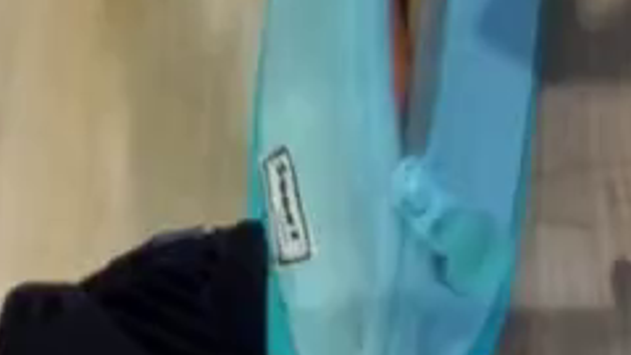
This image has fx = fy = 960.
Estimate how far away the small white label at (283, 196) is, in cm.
27.1
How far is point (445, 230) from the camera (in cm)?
21.9
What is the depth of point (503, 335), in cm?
29.7
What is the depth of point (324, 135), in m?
0.241
